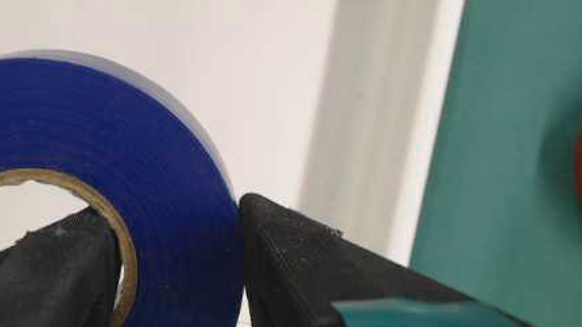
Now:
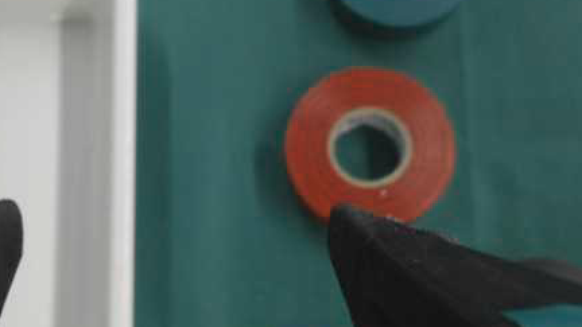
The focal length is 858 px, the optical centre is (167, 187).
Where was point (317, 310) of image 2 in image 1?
[571, 323]
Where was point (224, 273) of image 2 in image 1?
[479, 264]
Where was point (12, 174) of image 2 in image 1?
[262, 104]
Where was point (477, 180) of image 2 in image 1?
out of view
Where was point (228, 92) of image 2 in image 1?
[531, 57]
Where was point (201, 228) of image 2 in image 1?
[465, 209]
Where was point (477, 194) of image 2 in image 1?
out of view
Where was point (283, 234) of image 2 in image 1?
[555, 235]
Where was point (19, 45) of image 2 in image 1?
out of view
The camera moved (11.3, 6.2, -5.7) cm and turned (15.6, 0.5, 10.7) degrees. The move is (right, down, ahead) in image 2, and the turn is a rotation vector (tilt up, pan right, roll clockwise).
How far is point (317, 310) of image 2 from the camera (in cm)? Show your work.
Match in image 1: (571, 323)
Lens distortion: small
Corrected for the turn = (571, 323) rotated by (-15.6, -0.5, -10.7) degrees = (633, 491)
Disparity in x = 633 − 317 = 316 px
Pixels from centre = 633 − 167 = 466 px
Depth = (focal length × move right − pixels from centre × move ahead) / disparity = (858 × 11.3 − 466 × (-5.7)) / 316 = (9695.4 − (-2656.2)) / 316 = 12351.6 / 316 = 39.1 cm
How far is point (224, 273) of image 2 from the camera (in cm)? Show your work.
Match in image 1: (479, 264)
Lens distortion: small
Corrected for the turn = (479, 264) rotated by (-15.6, -0.5, -10.7) degrees = (519, 446)
Disparity in x = 519 − 224 = 295 px
Pixels from centre = 519 − 167 = 352 px
Depth = (focal length × move right − pixels from centre × move ahead) / disparity = (858 × 11.3 − 352 × (-5.7)) / 295 = (9695.4 − (-2006.4)) / 295 = 11701.8 / 295 = 39.7 cm
